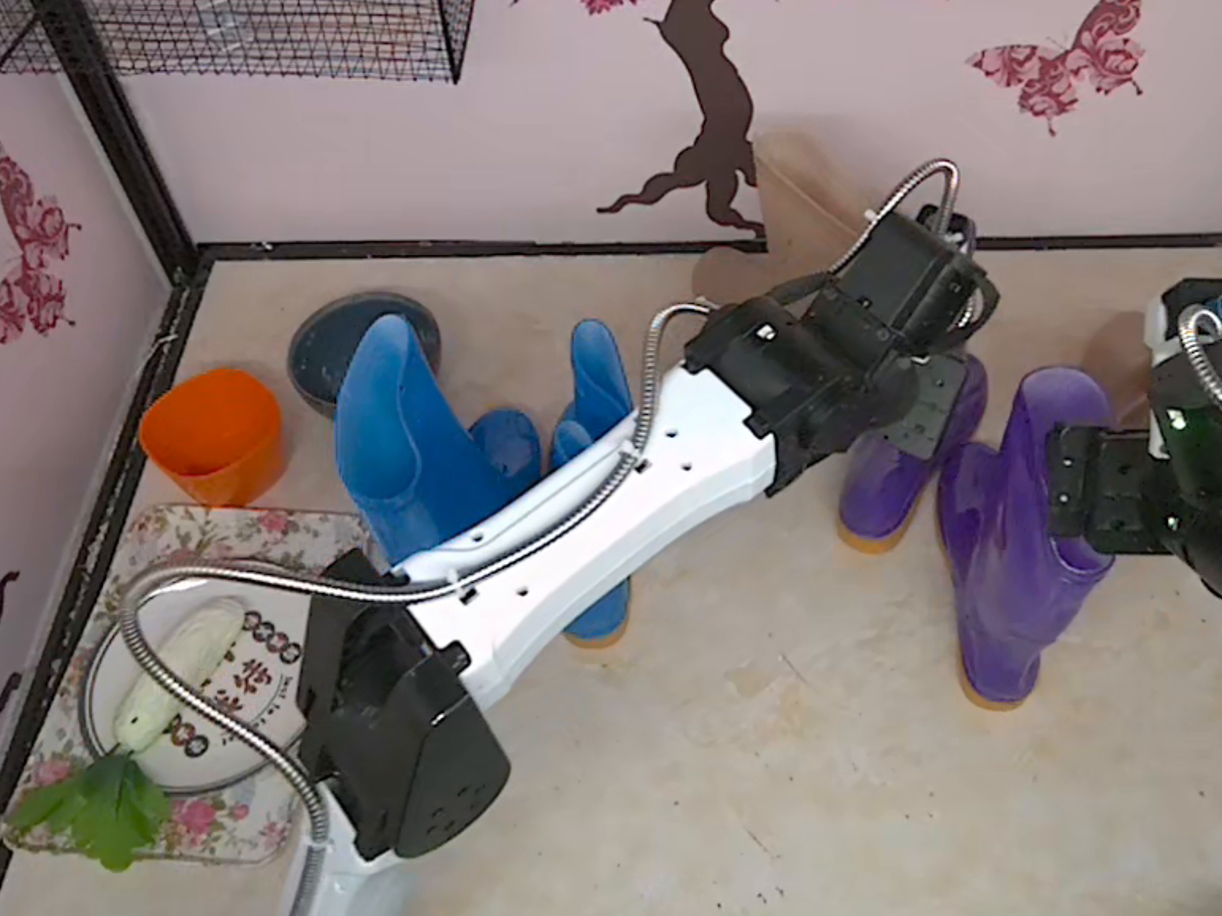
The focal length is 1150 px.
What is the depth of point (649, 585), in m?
0.983
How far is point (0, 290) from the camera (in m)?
0.958
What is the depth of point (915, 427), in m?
0.711
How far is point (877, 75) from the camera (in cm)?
113.3
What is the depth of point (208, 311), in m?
1.186
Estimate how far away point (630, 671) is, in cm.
93.1
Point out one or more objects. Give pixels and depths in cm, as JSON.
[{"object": "grey blue ceramic bowl", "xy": [316, 344], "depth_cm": 107.7}]
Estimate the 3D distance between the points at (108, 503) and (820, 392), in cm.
82.2
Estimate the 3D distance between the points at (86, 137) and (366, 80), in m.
0.376
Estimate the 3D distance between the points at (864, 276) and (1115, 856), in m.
0.523
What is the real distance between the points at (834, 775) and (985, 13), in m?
0.693
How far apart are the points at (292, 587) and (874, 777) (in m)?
0.559
